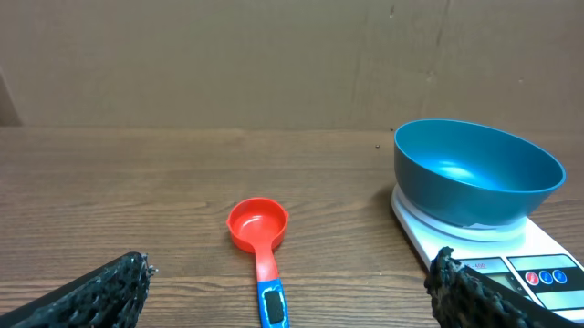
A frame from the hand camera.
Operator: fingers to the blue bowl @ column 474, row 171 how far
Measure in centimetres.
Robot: 37.5 cm
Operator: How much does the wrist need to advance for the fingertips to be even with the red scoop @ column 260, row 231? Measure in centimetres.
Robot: 19.5 cm
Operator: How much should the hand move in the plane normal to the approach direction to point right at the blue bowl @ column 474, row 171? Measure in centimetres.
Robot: 23.7 cm to the right and 10.5 cm down
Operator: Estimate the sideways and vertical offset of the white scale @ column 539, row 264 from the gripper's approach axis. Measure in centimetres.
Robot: 24.6 cm to the right and 14.6 cm down
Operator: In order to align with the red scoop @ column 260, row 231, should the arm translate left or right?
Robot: Left
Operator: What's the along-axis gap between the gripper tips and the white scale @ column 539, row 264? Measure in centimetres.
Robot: 14.8 cm
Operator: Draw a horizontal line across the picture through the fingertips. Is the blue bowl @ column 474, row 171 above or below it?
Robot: Above
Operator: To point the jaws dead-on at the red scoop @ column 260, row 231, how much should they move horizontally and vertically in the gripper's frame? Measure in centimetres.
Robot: 3.6 cm to the left and 14.2 cm down
